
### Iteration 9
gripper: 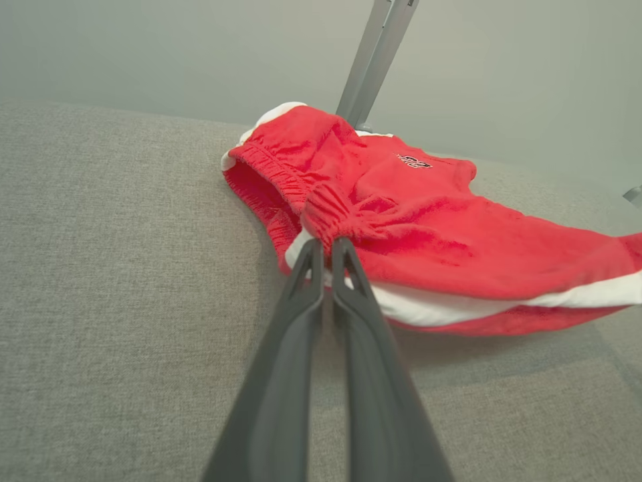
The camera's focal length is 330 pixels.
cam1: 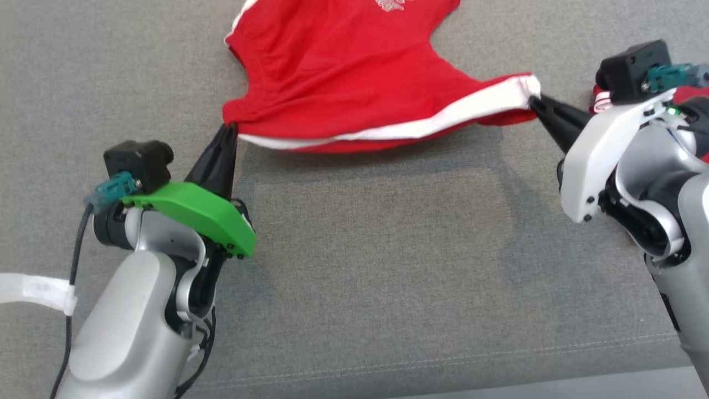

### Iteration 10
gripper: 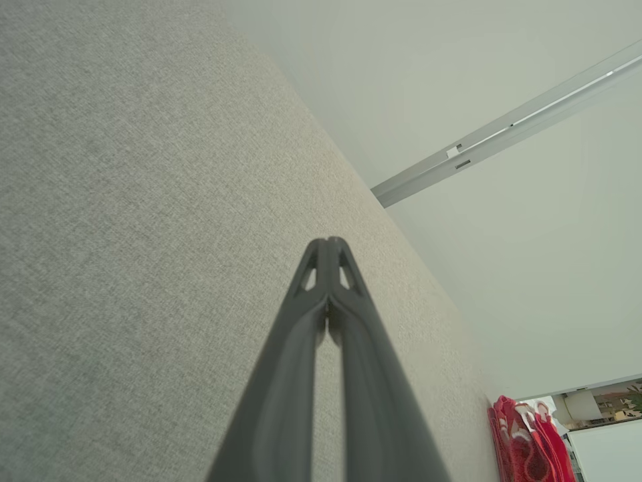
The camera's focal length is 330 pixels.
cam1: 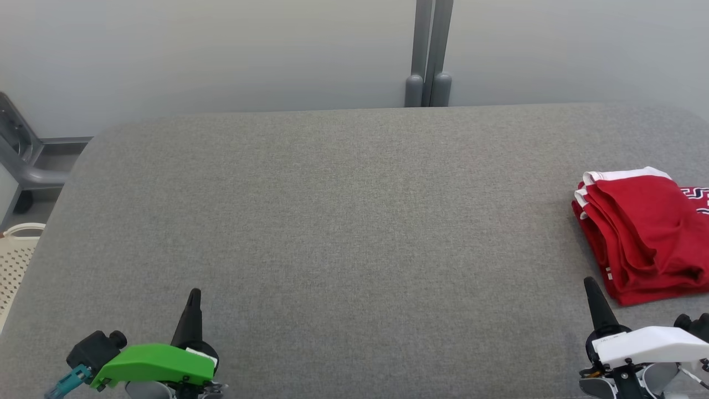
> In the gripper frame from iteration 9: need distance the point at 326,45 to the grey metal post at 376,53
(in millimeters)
99 millimeters
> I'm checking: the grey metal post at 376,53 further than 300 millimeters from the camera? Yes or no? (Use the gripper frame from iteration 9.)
yes
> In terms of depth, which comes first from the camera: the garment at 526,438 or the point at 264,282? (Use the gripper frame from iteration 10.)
the point at 264,282
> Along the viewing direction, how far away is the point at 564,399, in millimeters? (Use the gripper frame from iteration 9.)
225 millimeters
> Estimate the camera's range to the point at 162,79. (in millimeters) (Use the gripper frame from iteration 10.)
228 millimeters
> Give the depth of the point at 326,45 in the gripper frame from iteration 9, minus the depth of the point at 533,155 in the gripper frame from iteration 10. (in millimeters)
-185 millimeters
